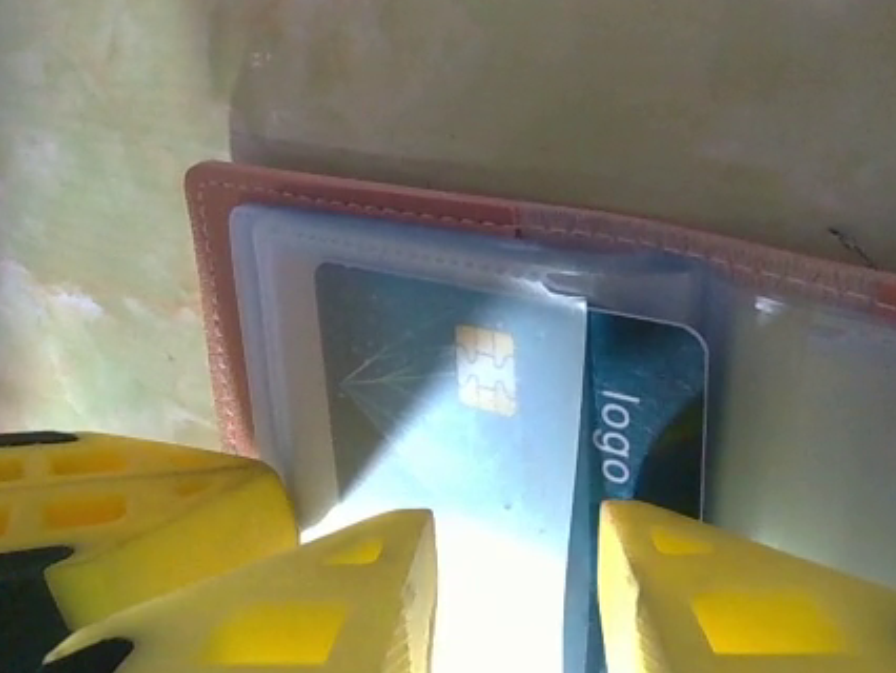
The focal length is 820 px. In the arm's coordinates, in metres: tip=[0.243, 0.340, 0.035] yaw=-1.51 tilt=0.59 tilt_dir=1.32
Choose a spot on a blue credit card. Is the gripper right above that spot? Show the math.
Blue credit card: at (436, 352)
Going straight down, the gripper lands at: (554, 506)
Error right in the picture: about -0.016 m
Error up in the picture: about 0.017 m
Picture right, in the arm's axes = (cos(yaw), sin(yaw)) = (cos(-1.51), sin(-1.51)) = (0.061, -0.998)
Picture up, in the arm's axes = (-sin(yaw), cos(yaw)) = (0.998, 0.061)
Move = error right * picture right + error up * picture up = -0.016 * (0.061, -0.998) + 0.017 * (0.998, 0.061) = (0.016, 0.017) m
New position = tip + move = (0.243, 0.340) + (0.016, 0.017) = (0.259, 0.357) m
Distance to move = sqrt(0.016^2 + 0.017^2) = 0.023 m
Lined up (within 0.02 m)? 0.023 >= 0.02, so no
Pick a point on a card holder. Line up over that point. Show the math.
Card holder: at (217, 270)
Going straight down, the gripper lands at: (554, 506)
Error right in the picture: about -0.067 m
Error up in the picture: about 0.018 m
Picture right, in the arm's axes = (cos(yaw), sin(yaw)) = (cos(-1.51), sin(-1.51)) = (0.061, -0.998)
Picture up, in the arm's axes = (-sin(yaw), cos(yaw)) = (0.998, 0.061)
Move = error right * picture right + error up * picture up = -0.067 * (0.061, -0.998) + 0.018 * (0.998, 0.061) = (0.014, 0.068) m
New position = tip + move = (0.243, 0.340) + (0.014, 0.068) = (0.257, 0.408) m
Distance to move = sqrt(0.014^2 + 0.068^2) = 0.069 m
Lined up already (within 0.02 m)? 0.069 >= 0.02, so no
